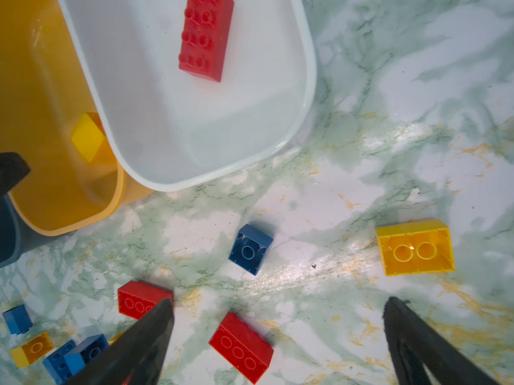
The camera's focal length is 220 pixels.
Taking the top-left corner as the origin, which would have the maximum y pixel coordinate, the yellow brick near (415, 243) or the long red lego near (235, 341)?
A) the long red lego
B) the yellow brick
A)
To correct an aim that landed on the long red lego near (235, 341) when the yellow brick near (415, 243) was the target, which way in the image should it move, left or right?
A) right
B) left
A)
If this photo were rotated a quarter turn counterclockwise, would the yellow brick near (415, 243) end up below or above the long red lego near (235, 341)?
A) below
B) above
B)
